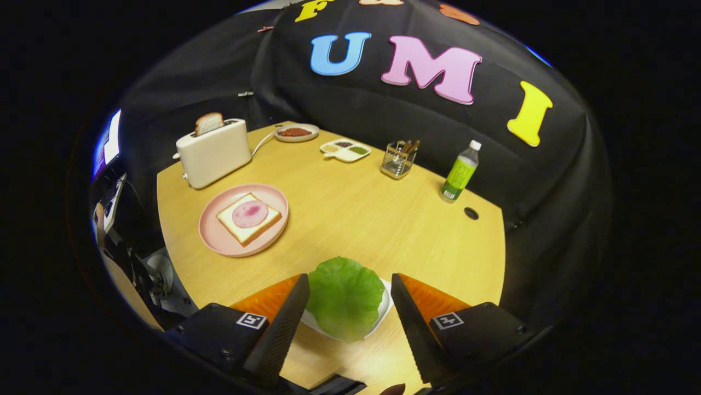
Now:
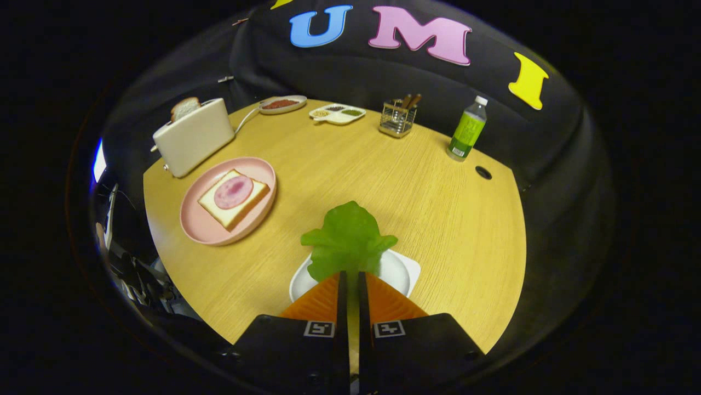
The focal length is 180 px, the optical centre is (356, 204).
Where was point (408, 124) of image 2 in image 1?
[407, 165]
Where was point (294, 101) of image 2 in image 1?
[308, 131]
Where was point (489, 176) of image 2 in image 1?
[477, 217]
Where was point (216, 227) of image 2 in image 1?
[232, 241]
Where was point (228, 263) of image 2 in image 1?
[239, 273]
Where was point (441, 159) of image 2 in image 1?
[432, 201]
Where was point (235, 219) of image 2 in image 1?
[250, 237]
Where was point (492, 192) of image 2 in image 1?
[477, 231]
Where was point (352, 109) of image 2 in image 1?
[359, 146]
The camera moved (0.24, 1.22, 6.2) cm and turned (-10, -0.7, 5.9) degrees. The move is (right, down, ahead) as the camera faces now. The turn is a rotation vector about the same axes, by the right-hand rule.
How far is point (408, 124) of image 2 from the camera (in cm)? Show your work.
Match in image 1: (407, 165)
Lens distortion: too large to triangulate
Estimated depth: about 42.4 cm
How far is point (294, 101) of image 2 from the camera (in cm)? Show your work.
Match in image 1: (308, 131)
Lens distortion: too large to triangulate
Estimated depth: about 57.4 cm
